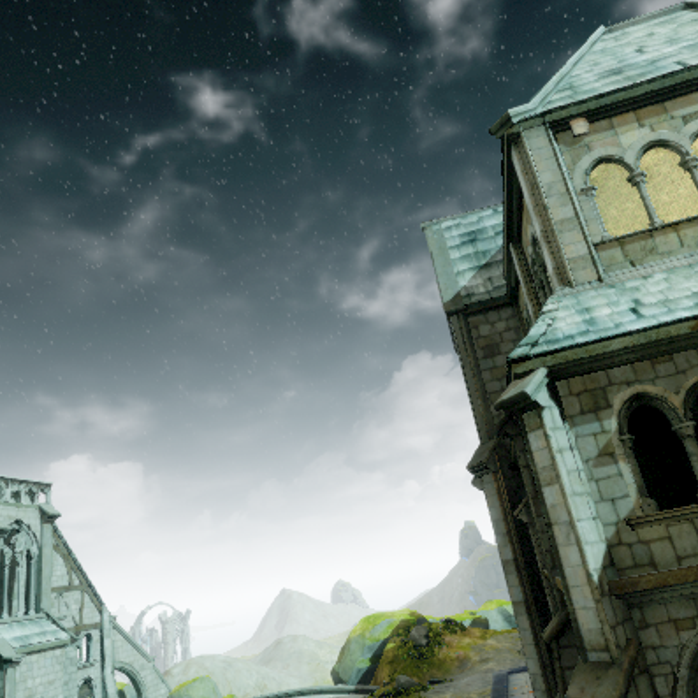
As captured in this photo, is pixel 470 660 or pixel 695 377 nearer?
pixel 695 377

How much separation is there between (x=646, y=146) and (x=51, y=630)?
31230mm

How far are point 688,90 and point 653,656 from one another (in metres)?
10.6

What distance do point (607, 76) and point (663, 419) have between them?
10279 millimetres

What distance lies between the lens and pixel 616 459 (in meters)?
8.41

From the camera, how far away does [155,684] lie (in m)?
39.2

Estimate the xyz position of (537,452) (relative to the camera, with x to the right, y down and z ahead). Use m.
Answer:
(2.98, 1.64, 8.63)

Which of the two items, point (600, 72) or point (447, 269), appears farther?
point (447, 269)

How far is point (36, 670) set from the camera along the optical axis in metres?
25.6

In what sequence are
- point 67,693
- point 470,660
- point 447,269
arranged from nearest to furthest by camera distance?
1. point 447,269
2. point 67,693
3. point 470,660

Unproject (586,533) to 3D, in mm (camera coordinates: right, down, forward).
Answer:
(3476, 2696, 7914)

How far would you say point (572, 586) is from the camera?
25.9ft

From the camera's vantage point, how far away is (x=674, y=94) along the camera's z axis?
11.4 meters

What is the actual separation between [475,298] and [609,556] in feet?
44.1

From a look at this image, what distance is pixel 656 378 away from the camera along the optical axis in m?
8.65

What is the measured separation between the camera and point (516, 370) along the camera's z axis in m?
8.97

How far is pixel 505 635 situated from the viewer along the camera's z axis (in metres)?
34.3

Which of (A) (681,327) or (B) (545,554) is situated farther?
(B) (545,554)

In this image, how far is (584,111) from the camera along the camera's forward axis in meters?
11.6

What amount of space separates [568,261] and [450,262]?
11.7m

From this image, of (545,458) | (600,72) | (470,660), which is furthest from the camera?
(470,660)

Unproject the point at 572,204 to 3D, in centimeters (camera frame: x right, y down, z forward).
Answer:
(444, -283, 1101)

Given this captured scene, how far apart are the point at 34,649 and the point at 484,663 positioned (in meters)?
22.3
